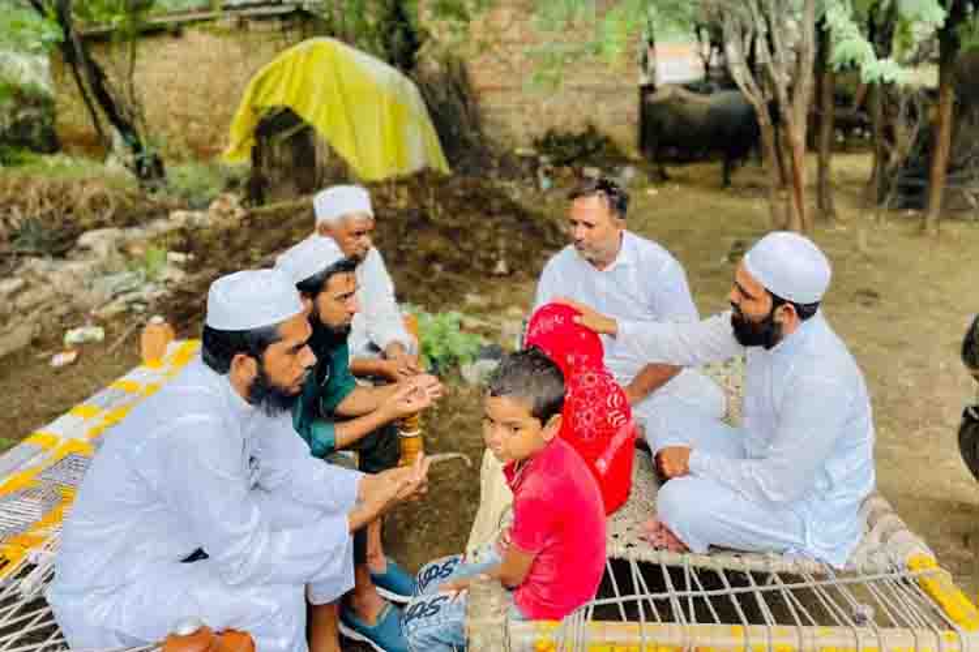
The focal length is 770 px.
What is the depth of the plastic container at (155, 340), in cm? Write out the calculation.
Opposite edges: (165, 319), (142, 363)
Actual span ≈ 25.4 cm
Span in the image = √((165 - 142)² + (363 - 319)²) = 50 px
Distance = focal length × actual span / span in the image = 770 × 25.4 / 50 = 391.2 cm
